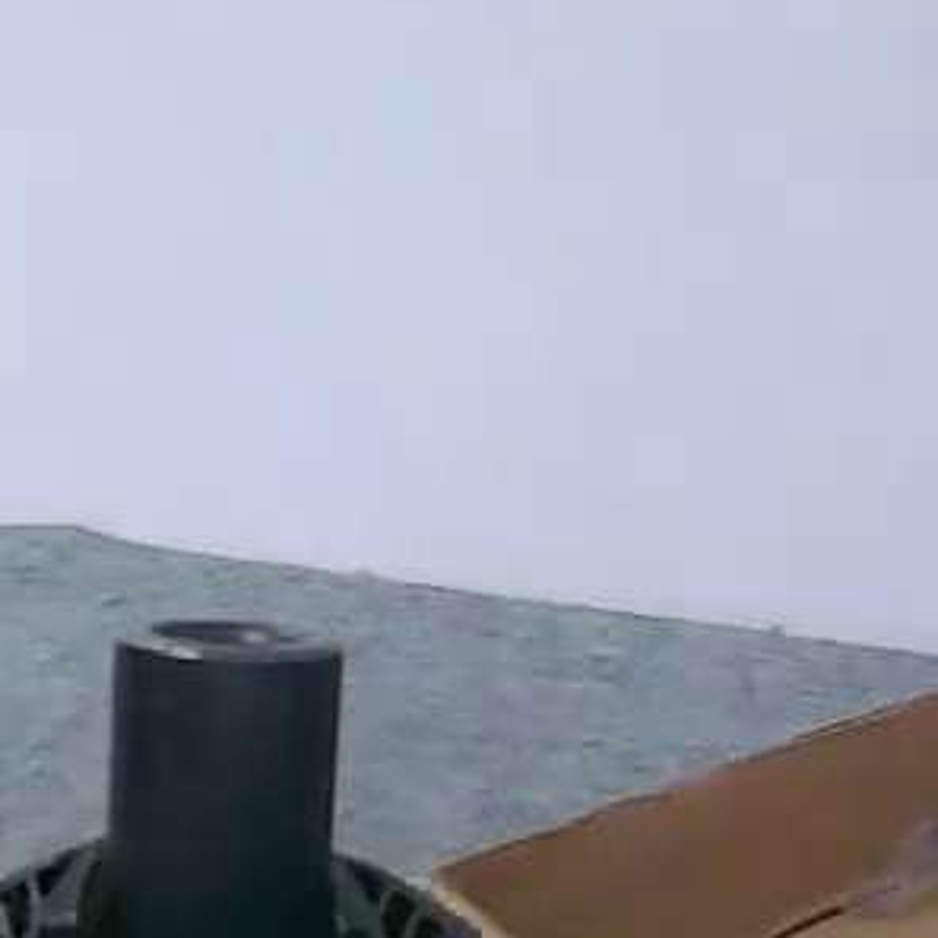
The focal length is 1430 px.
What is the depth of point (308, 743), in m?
0.118
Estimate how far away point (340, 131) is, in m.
0.523
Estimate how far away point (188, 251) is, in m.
0.571
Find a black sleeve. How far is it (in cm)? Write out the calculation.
Position in the image: (223, 822)
Edge pixels: (102, 855), (330, 861)
Apparent size = √((330 - 102)² + (861 - 855)²) = 228 px
True size ≈ 1.9 cm
Distance from the camera = focal length × true size / apparent size = 1430 × 1.9 / 228 = 11.9 cm
